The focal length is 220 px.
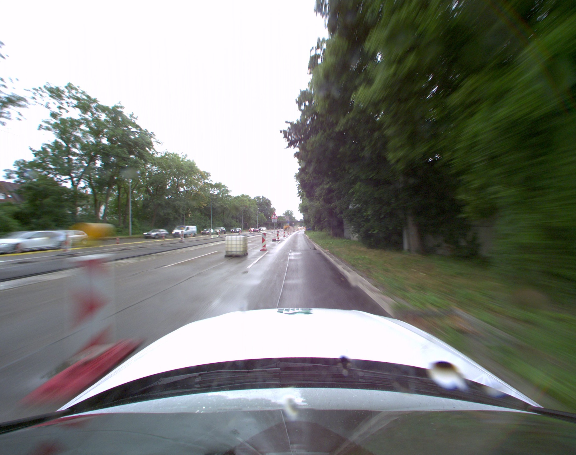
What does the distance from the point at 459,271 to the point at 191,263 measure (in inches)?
383

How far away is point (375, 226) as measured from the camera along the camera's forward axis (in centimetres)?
988

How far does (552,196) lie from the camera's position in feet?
11.4

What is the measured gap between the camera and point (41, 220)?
21818mm

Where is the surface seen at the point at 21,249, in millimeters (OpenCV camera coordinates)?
(-16720, 1431, 13323)

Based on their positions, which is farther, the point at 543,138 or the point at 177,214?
the point at 177,214

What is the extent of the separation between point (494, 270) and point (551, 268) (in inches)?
48.0

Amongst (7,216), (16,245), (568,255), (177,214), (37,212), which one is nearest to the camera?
(568,255)

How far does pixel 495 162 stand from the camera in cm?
420

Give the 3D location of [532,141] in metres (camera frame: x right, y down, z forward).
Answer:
(3.99, -1.38, 3.58)

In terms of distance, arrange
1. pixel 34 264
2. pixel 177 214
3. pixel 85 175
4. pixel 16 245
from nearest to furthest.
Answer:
1. pixel 34 264
2. pixel 16 245
3. pixel 85 175
4. pixel 177 214

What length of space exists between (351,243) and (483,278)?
9255 mm

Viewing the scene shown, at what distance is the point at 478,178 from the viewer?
4420mm

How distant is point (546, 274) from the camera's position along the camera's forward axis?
361cm

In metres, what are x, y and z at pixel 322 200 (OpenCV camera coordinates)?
(2.92, -2.45, 20.99)

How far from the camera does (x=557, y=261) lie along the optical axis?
3514 millimetres

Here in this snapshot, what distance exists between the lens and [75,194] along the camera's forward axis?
22.4 metres

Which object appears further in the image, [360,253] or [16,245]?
[16,245]

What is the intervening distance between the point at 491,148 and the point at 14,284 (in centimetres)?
1269

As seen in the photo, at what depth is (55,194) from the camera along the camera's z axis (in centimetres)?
2215

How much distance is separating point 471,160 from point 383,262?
4230mm

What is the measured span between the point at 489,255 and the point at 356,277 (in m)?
2.91

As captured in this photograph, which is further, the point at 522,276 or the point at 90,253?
the point at 90,253
